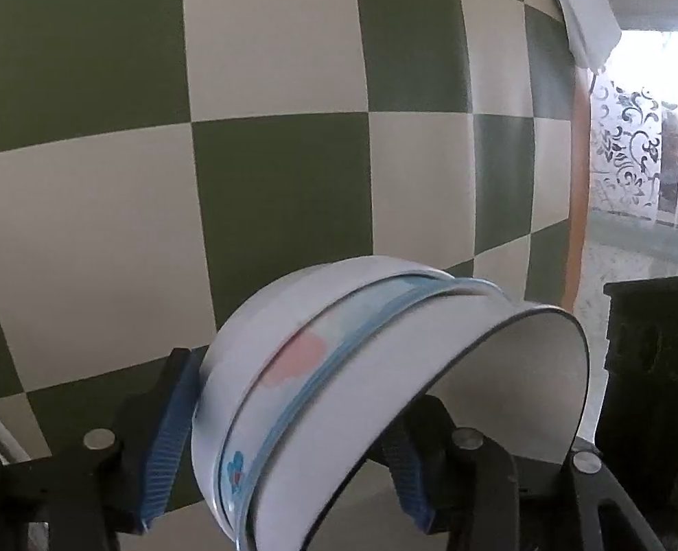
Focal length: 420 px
Query: Which is farther out, pixel column 193, row 49 or pixel column 285, row 485? Answer in a sentence.
Result: In terms of distance to the camera, between pixel column 193, row 49 and pixel column 285, row 485 the larger belongs to pixel column 193, row 49.
Query: Depth reading at pixel column 96, row 276? Tell me briefly.
Result: The camera depth at pixel column 96, row 276 is 119 mm.
Query: So how far is pixel column 43, row 377 from pixel column 285, row 485? Answer in a sentence.
Result: The segment joining pixel column 43, row 377 and pixel column 285, row 485 has a length of 96 mm.
Query: I want to know how far pixel column 222, row 169 is from the camera. Answer in a sentence.
Result: From where the picture was taken, pixel column 222, row 169 is about 136 mm away.
